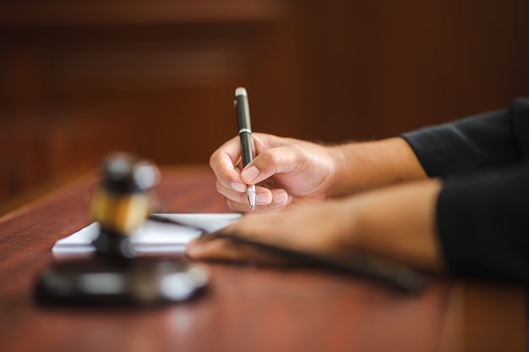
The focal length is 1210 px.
- Given 9.4 feet, is the pen nearer the camera than that?
- yes
- Compared to the gavel head at (122, 202), how much farther from the lens is the document at (151, 233) (feet)?
- 0.7 feet
- What is the depth value of the spot at (476, 126) (feet)?
- 4.9 feet
- Is it the case that the spot at (454, 148) lies farther from the camera than the spot at (427, 298)?
- yes
